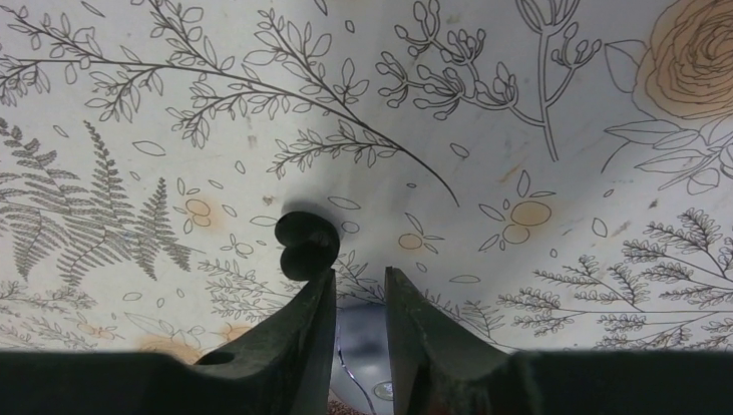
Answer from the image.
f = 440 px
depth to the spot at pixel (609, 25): 4 inches.
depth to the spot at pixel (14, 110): 5 inches.
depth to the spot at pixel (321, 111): 5 inches.
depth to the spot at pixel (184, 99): 5 inches.
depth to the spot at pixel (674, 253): 6 inches.
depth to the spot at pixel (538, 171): 5 inches.
